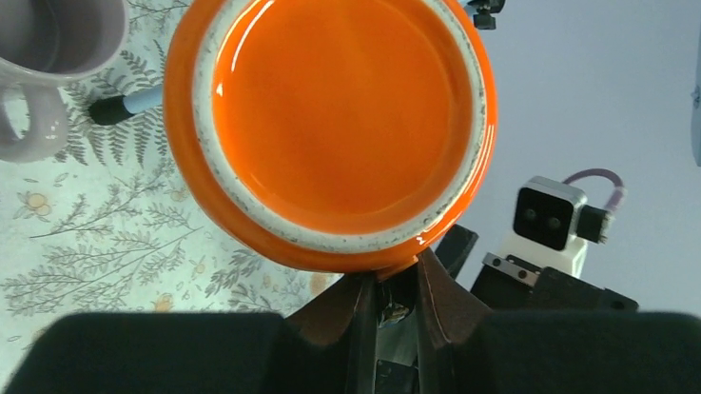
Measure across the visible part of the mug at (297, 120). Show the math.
Real size ~ 7.6 cm
Endpoints: (165, 120), (496, 120)
Size in pixels = 496 - 165 = 331 px
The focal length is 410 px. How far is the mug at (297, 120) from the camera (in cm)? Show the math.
Distance from the camera = focal length * real size / size in pixels = 410 * 7.6 / 331 = 9.4 cm
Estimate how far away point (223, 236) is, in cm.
42.8
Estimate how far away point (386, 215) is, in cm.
10.3
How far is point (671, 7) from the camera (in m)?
0.569
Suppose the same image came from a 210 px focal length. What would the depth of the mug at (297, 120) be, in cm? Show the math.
Distance from the camera = focal length * real size / size in pixels = 210 * 7.6 / 331 = 4.8 cm
